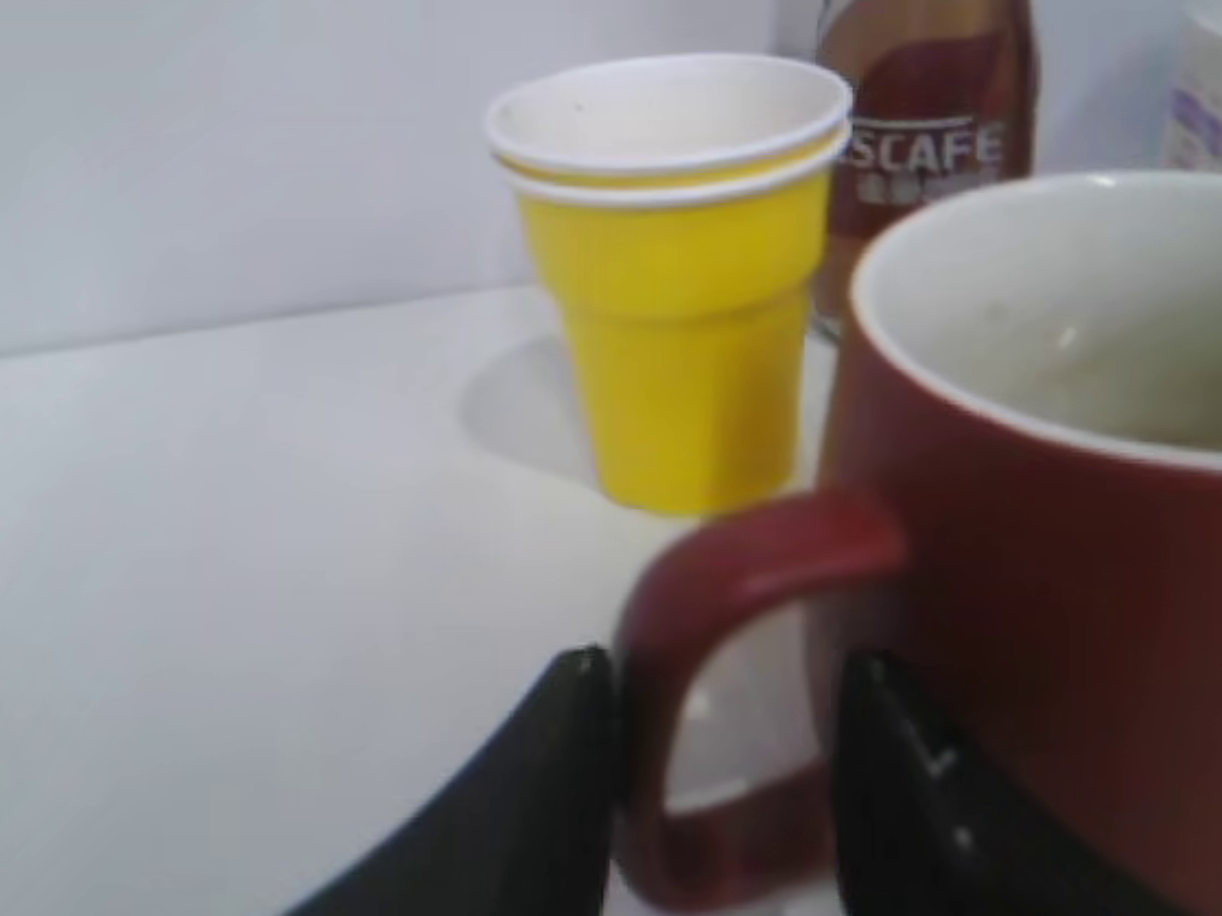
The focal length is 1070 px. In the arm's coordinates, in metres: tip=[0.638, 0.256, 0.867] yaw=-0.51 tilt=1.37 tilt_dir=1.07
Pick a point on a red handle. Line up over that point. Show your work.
Red handle: at (726, 855)
Spot straight below the gripper: (724, 756)
Error right in the image ≈ -0.001 m
Error up in the image ≈ 0.005 m (measured parallel to the ground, though from here the point appears below the landing spot)
Image right, in the arm's axes = (cos(yaw), sin(yaw)) = (cos(-0.51), sin(-0.51)) = (0.873, -0.488)
Image up, in the arm's axes = (-sin(yaw), cos(yaw)) = (0.488, 0.873)
Move = error right × image right + error up × image up = -0.001 × (0.873, -0.488) + 0.005 × (0.488, 0.873) = (0.002, 0.005) m
New position = tip + move = (0.638, 0.256) + (0.002, 0.005) = (0.640, 0.261) m
Length of the move = √(0.002² + 0.005²) = 0.005 m
Already lined up (within 0.02 m)? 0.005 < 0.02, so yes
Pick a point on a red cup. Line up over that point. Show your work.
Red cup: at (1105, 501)
Spot straight below the gripper: (724, 756)
Error right in the image ≈ 0.035 m
Error up in the image ≈ -0.003 m
Image right, in the arm's axes = (cos(yaw), sin(yaw)) = (cos(-0.51), sin(-0.51)) = (0.873, -0.488)
Image up, in the arm's axes = (-sin(yaw), cos(yaw)) = (0.488, 0.873)
Move = error right × image right + error up × image up = 0.035 × (0.873, -0.488) + (-0.003) × (0.488, 0.873) = (0.029, -0.020) m
New position = tip + move = (0.638, 0.256) + (0.029, -0.020) = (0.667, 0.236) m
Length of the move = √(0.029² + (-0.020)²) = 0.035 m
Already lined up (within 0.02 m)? 0.035 ≥ 0.02, so no
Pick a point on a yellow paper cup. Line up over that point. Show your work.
Yellow paper cup: at (678, 283)
Spot straight below the gripper: (724, 756)
Error right in the image ≈ -0.007 m
Error up in the image ≈ 0.098 m
Image right, in the arm's axes = (cos(yaw), sin(yaw)) = (cos(-0.51), sin(-0.51)) = (0.873, -0.488)
Image up, in the arm's axes = (-sin(yaw), cos(yaw)) = (0.488, 0.873)
Move = error right × image right + error up × image up = -0.007 × (0.873, -0.488) + 0.098 × (0.488, 0.873) = (0.042, 0.089) m
New position = tip + move = (0.638, 0.256) + (0.042, 0.089) = (0.680, 0.345) m
Length of the move = √(0.042² + 0.089²) = 0.098 m
Already lined up (within 0.02 m)? 0.098 ≥ 0.02, so no
